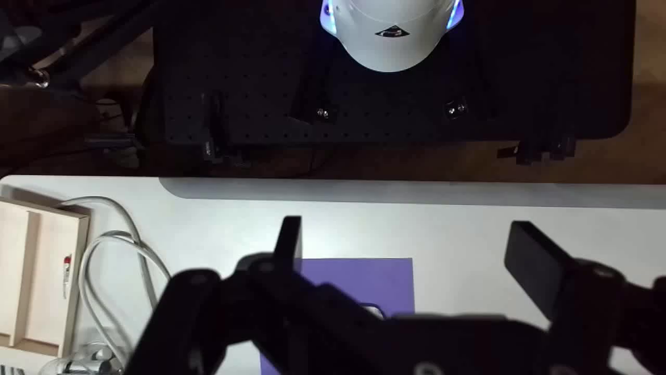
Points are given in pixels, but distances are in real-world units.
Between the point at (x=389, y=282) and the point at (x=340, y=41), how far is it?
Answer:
About 37 cm.
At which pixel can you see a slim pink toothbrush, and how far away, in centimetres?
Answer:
I can't tell, because I don't see any slim pink toothbrush.
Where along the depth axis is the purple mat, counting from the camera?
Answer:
Roughly 61 cm from the viewpoint.
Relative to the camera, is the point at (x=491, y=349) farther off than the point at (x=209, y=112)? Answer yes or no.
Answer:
No
